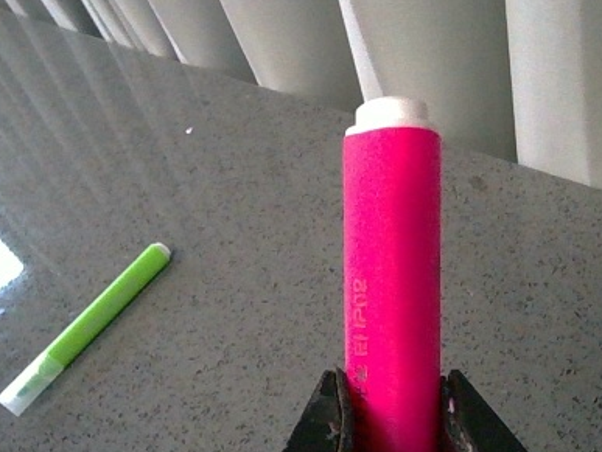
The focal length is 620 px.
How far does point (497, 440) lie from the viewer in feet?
0.254

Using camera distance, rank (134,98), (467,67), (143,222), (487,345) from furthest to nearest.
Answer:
(134,98) > (143,222) > (467,67) > (487,345)

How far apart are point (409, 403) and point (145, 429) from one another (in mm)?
259

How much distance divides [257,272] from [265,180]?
8.7 cm

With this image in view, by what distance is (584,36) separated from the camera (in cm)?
27.5

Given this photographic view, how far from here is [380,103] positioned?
0.314ft

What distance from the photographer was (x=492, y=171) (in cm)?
38.1

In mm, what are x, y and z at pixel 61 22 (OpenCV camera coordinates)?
(-303, -258, 804)

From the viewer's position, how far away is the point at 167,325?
36.4cm

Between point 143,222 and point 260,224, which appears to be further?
point 143,222

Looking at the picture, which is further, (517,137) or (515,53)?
(517,137)

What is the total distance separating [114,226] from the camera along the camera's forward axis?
45.7 cm

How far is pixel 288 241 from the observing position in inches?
15.10

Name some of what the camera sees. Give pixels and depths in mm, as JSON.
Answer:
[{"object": "pink pen", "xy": [389, 277], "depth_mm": 91}]

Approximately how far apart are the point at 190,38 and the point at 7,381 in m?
0.348

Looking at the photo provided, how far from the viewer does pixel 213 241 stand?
407 mm

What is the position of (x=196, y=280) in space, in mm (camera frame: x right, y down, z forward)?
(-64, 34, 384)

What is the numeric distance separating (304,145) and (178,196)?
3.90 inches
